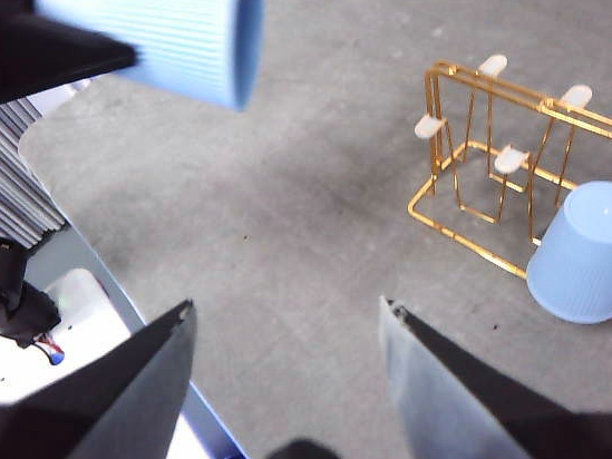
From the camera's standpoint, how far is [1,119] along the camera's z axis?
56.04 inches

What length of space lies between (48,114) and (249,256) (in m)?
0.503

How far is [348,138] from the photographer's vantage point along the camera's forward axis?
2.195 ft

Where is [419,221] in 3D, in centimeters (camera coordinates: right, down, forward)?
(12.9, -1.0, 57.5)

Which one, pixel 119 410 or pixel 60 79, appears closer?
pixel 119 410

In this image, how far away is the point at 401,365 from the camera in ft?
0.384

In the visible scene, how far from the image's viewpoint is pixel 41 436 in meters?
0.062

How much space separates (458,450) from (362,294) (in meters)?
0.452

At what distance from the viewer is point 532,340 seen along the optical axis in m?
0.478

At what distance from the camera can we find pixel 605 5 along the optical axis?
69.3cm

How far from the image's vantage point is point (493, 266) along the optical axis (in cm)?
52.6

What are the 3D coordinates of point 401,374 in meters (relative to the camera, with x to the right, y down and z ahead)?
(0.022, 0.034, 0.117)

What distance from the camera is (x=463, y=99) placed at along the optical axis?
2.166 feet

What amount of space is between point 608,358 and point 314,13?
2.164ft

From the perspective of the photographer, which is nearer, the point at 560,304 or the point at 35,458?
the point at 35,458

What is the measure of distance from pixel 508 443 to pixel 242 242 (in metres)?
0.549

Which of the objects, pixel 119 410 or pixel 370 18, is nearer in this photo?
pixel 119 410

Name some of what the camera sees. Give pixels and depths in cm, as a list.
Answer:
- rack (466,207): 56.9 cm
